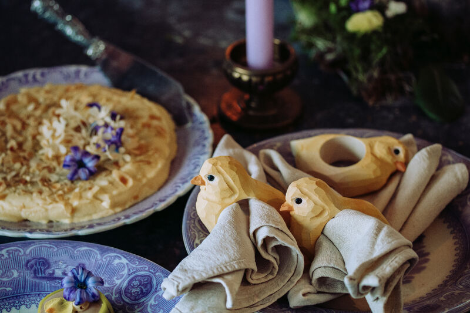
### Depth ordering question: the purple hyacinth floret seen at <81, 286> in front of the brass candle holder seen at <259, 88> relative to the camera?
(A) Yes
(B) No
(A)

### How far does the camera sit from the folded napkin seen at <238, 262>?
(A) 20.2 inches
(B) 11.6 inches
(A)

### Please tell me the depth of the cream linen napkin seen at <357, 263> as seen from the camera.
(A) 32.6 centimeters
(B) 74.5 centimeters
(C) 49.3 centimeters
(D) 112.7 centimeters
(C)

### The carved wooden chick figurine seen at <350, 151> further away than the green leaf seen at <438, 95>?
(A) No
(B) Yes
(A)

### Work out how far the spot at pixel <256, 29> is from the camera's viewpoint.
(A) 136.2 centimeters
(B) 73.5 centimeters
(B)

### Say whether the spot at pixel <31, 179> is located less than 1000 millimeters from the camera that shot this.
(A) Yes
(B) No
(A)

